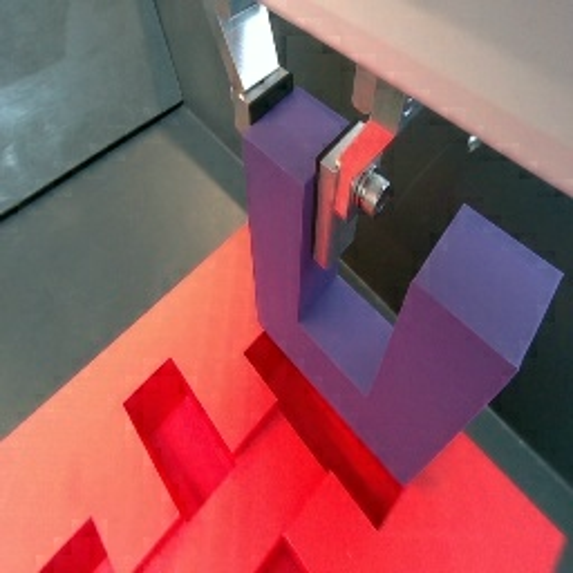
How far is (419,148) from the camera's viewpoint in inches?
9.43

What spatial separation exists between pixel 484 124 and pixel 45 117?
0.430 m

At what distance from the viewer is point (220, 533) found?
18.0 centimetres

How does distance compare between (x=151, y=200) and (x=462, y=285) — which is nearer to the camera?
(x=462, y=285)

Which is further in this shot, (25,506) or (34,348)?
(34,348)

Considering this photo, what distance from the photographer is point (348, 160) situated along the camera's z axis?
11.3 cm

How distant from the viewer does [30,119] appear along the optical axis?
0.360 meters

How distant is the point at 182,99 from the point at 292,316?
34.2cm

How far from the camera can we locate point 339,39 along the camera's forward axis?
79 mm

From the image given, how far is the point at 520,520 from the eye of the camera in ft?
0.560

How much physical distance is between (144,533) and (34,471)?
0.227 ft

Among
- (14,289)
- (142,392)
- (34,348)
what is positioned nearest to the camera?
(142,392)

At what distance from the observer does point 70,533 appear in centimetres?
17.4

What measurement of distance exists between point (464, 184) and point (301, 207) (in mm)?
153

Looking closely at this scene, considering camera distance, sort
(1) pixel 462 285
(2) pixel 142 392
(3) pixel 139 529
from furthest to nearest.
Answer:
(2) pixel 142 392 > (3) pixel 139 529 > (1) pixel 462 285

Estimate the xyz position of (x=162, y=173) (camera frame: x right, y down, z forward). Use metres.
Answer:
(-0.127, -0.091, 0.375)

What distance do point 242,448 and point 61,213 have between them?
11.17 inches

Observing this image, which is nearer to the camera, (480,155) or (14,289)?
(480,155)

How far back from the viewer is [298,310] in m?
0.165

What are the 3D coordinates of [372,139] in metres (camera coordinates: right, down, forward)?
(0.029, -0.035, 0.110)

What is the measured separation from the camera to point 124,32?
39.9 centimetres

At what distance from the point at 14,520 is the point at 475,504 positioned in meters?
0.234

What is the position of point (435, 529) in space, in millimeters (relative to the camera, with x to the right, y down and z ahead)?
(76, 90, 170)
